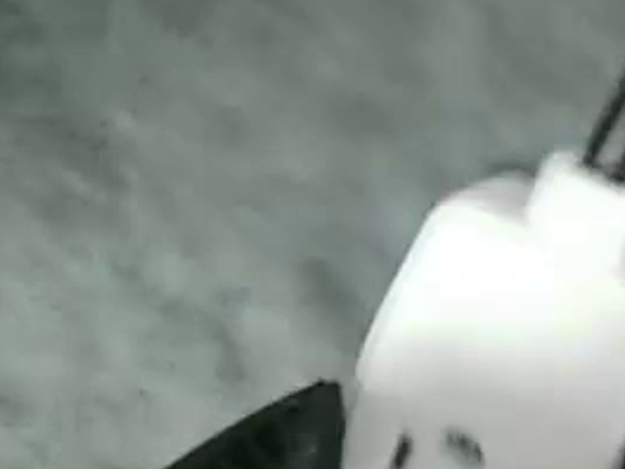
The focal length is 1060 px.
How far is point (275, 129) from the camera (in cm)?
11.8
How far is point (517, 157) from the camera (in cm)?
11.9
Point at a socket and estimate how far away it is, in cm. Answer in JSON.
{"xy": [519, 328], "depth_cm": 11.4}
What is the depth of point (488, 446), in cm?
11.8
